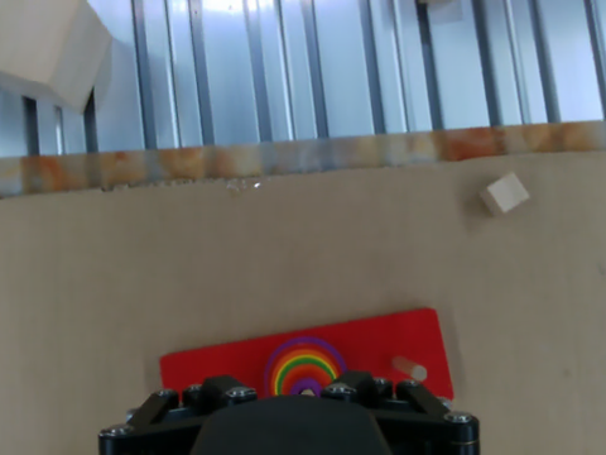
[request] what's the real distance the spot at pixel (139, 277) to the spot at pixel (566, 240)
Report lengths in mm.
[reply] Approx. 283 mm
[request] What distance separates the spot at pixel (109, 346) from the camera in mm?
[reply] Approx. 368 mm
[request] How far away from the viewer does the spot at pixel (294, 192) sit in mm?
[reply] Approx. 383 mm
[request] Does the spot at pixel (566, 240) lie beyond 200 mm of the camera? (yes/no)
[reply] Yes
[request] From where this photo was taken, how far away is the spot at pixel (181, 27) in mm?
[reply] Approx. 402 mm
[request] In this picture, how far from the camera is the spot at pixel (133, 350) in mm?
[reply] Approx. 368 mm
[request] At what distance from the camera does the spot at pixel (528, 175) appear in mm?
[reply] Approx. 388 mm
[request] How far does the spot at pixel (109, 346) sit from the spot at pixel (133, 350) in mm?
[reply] Approx. 16 mm
